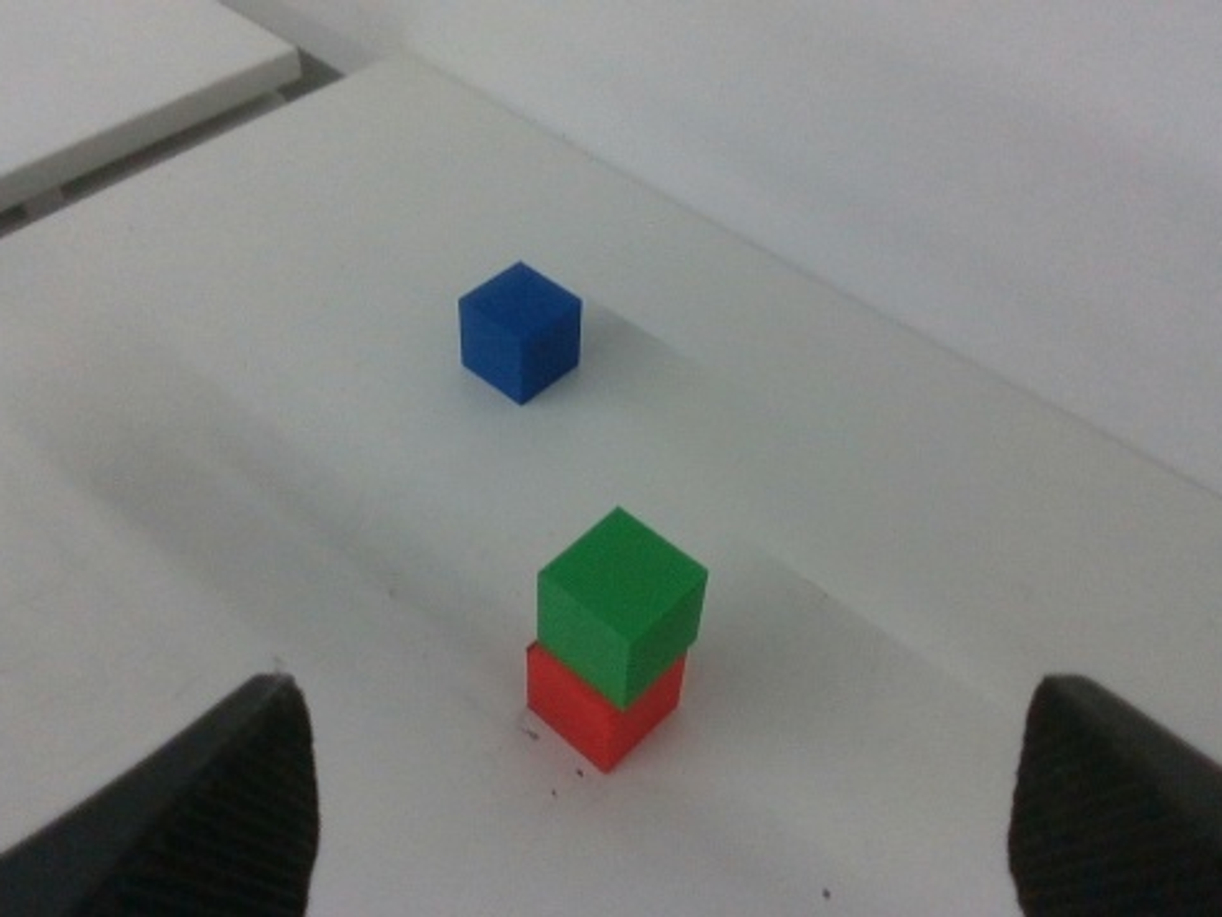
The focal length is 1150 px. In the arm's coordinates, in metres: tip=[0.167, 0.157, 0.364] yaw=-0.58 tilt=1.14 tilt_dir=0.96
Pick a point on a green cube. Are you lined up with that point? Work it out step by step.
Green cube: pixel (622, 604)
Going straight down, the gripper lands: below the image
Offset right in the image ≈ 0.019 m
Offset up in the image ≈ 0.218 m
Image right, in the arm's axes = (cos(yaw), sin(yaw)) = (cos(-0.58), sin(-0.58)) = (0.836, -0.548)
Image up, in the arm's axes = (-sin(yaw), cos(yaw)) = (0.548, 0.836)
Move = offset right × image right + offset up × image up = 0.019 × (0.836, -0.548) + 0.218 × (0.548, 0.836) = (0.135, 0.172) m
Goal = tip + move = (0.167, 0.157) + (0.135, 0.172) = (0.302, 0.329) m
Distance to move = √(0.135² + 0.172²) = 0.219 m
Lined up (within 0.02 m)? 0.219 ≥ 0.02, so no
